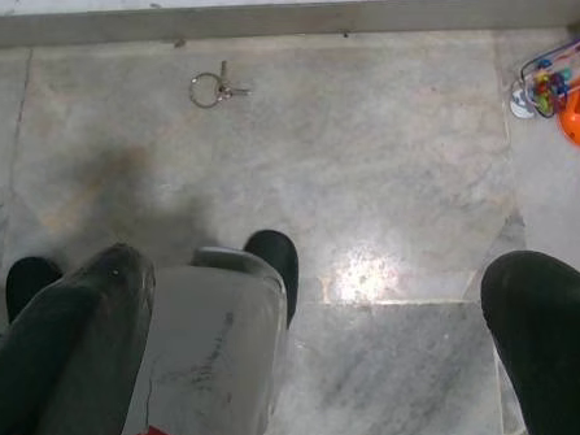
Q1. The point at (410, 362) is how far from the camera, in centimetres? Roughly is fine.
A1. 63 centimetres

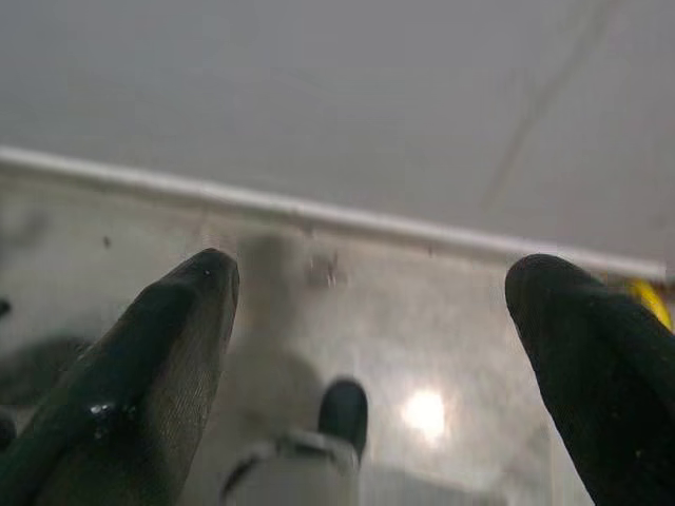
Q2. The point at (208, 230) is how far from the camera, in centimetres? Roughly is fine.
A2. 71 centimetres

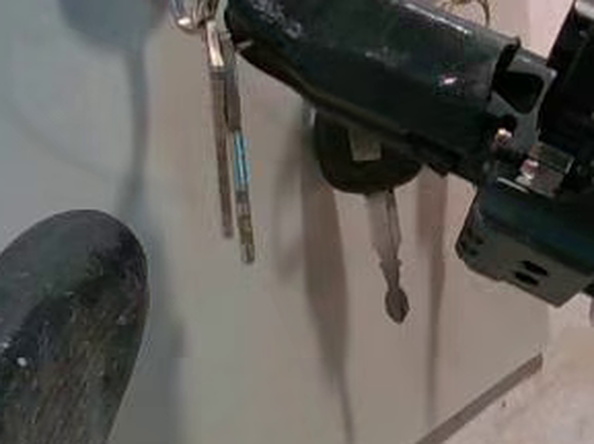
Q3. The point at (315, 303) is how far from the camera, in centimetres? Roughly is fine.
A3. 27 centimetres

